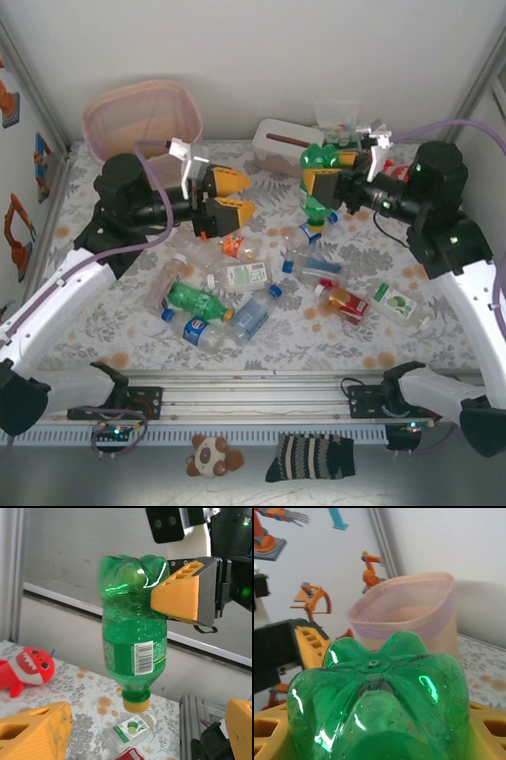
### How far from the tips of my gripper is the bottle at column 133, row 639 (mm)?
It's 85 mm.

